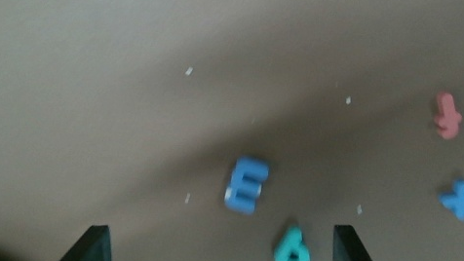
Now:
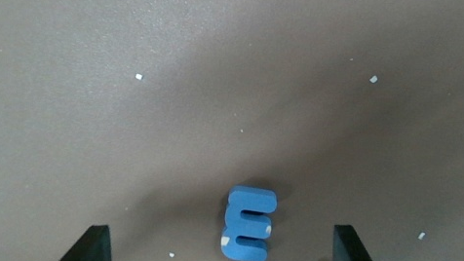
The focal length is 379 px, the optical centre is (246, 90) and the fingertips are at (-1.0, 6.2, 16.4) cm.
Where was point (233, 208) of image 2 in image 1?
[238, 173]
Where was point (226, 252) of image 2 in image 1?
[227, 203]
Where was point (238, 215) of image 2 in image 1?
[240, 178]
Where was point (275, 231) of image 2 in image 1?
[263, 193]
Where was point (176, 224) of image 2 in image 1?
[195, 179]
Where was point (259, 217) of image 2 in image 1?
[254, 182]
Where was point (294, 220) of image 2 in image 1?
[277, 187]
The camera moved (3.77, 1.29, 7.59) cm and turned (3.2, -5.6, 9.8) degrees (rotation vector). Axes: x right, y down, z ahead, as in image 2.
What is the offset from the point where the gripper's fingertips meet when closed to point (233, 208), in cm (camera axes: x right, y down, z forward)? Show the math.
Match in image 1: (238, 173)
Lens distortion: small
Without the rotation = (238, 173) rotated by (-3.2, 5.6, -9.8) degrees = (291, 193)
Shift in x = 291 - 233 = 58 px
Pixels from centre = 291 - 246 = 45 px
Depth = (focal length * move right - pixels from centre * move ahead) / shift = (379 * 3.77 - 45 * 7.59) / 58 = (1428.83 - 341.55) / 58 = 1087.28 / 58 = 18.7 cm
Right of the camera = (x - centre x) * depth / focal length = (233 - 246) * 18.7 / 379 = -0.6 cm
Down from the camera = (y - centre y) * depth / focal length = (208 - 90) * 18.7 / 379 = 5.8 cm
From the fingertips = (right, down, depth) - fingertips = (-0.6, 5.8, 18.7) - (-1.0, 6.2, 16.4) = (0.4, -0.4, 2.3) cm
Would the fingertips close on that exact spot? no
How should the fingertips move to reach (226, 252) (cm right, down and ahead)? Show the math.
Match in image 1: (227, 203)
Lens distortion: small
Without the rotation = (227, 203) rotated by (-3.2, 5.6, -9.8) degrees = (286, 225)
Shift in x = 286 - 226 = 60 px
Pixels from centre = 286 - 246 = 40 px
Depth = (focal length * move right - pixels from centre * move ahead) / shift = (379 * 3.77 - 40 * 7.59) / 60 = (1428.83 - 303.6) / 60 = 1125.23 / 60 = 18.8 cm
Right of the camera = (x - centre x) * depth / focal length = (226 - 246) * 18.8 / 379 = -1.0 cm
Down from the camera = (y - centre y) * depth / focal length = (252 - 90) * 18.8 / 379 = 8.0 cm
From the fingertips = (right, down, depth) - fingertips = (-1.0, 8.0, 18.8) - (-1.0, 6.2, 16.4) = (0.0, 1.8, 2.4) cm
Would the fingertips close on that exact spot? no
